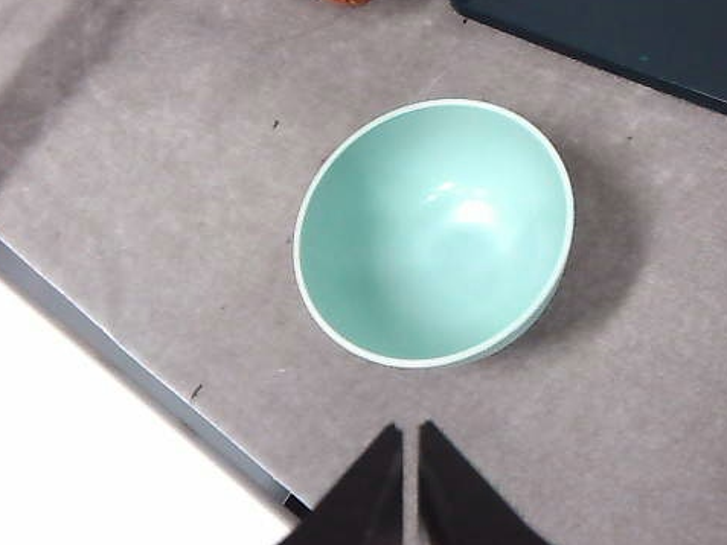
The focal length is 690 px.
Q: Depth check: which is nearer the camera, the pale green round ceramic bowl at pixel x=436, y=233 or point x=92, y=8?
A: The pale green round ceramic bowl at pixel x=436, y=233
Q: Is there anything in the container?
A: No, it's empty
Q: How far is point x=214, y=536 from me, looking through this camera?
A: 13.0 inches
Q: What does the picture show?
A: A pale green bowl sits on a grey-brown surface, with dark gripper fingers at the bottom edge, part of a dark flat object at the top right and a bit of something orange at the top.
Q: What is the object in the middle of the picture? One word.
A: Bowl
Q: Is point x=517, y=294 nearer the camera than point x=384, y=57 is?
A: Yes
